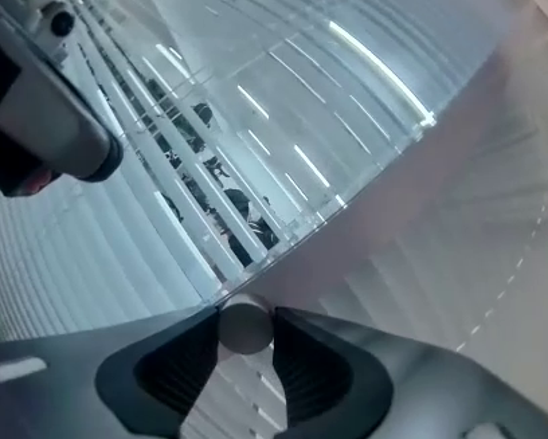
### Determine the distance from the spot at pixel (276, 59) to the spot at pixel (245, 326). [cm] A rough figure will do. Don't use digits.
Twenty-one centimetres.

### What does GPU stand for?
Graphics processing unit.

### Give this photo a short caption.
Wrist-camera view of a gripper near pale slats

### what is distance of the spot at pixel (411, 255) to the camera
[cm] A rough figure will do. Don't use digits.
Sixteen centimetres.

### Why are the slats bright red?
They aren't; they're pale whitish-grey.

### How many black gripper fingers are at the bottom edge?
Two.

